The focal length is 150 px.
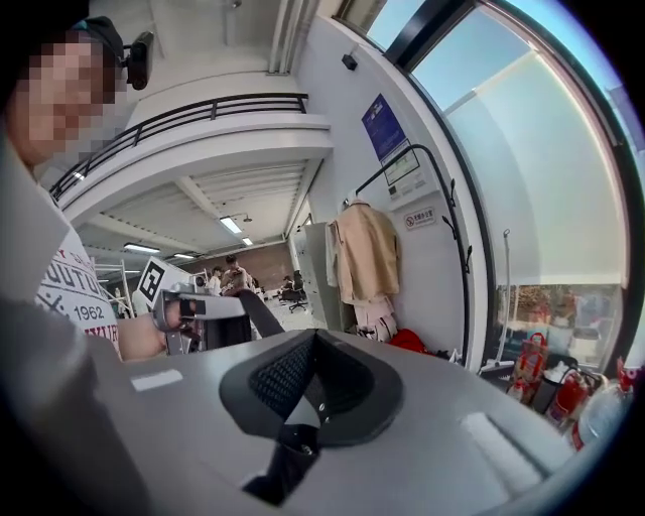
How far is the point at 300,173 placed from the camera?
2.60 m

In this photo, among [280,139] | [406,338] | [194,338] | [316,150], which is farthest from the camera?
[316,150]

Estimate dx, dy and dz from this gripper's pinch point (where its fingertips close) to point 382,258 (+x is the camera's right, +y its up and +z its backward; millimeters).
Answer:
(485, 25, -1023)

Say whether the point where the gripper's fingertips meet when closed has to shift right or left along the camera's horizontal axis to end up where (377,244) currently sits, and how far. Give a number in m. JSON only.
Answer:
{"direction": "right", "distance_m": 0.449}

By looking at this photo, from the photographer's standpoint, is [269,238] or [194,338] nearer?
[194,338]

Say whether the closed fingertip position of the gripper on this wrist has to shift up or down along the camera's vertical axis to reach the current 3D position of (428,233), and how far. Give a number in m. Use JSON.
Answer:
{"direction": "up", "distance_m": 0.198}

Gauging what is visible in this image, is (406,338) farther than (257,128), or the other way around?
(257,128)

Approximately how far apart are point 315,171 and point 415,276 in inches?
84.34

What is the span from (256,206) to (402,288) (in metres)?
3.47

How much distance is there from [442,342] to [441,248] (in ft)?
2.31

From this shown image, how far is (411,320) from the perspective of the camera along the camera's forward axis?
115.3cm

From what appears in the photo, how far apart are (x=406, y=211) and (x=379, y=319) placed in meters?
0.92

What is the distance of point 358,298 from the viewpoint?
1062mm

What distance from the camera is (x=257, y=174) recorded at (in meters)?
2.26

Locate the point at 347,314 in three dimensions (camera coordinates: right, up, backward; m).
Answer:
(0.272, -0.624, -1.499)

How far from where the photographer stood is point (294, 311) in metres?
4.39

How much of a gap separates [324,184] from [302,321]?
3054mm

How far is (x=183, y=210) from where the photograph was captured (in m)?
2.43

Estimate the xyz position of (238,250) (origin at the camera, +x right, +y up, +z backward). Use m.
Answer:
(-3.169, 0.169, -5.410)

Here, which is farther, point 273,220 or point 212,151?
point 273,220

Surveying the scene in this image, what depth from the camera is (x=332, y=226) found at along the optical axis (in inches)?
46.69

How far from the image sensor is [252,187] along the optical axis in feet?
8.58

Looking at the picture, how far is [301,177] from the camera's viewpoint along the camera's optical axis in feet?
8.96

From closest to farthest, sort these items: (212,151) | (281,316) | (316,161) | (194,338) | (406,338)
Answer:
(194,338) < (406,338) < (212,151) < (316,161) < (281,316)

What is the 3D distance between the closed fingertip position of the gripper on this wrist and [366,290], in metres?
1.01

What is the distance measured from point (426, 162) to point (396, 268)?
798 mm

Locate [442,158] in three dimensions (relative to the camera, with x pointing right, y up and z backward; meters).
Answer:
(0.688, 0.543, -0.633)
